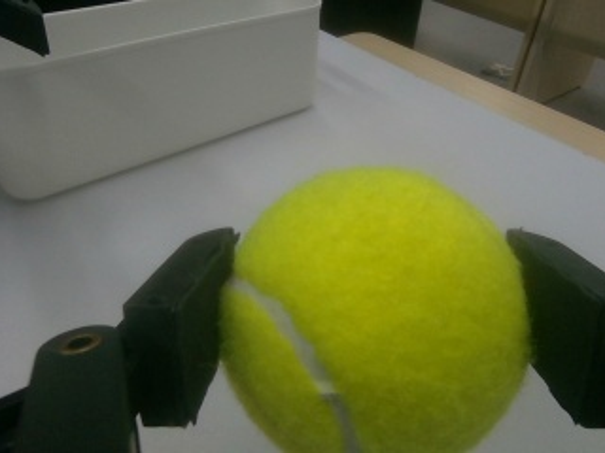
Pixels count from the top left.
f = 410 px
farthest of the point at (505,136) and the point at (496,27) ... The point at (496,27).
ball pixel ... (377,312)
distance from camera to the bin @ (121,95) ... 12 inches.
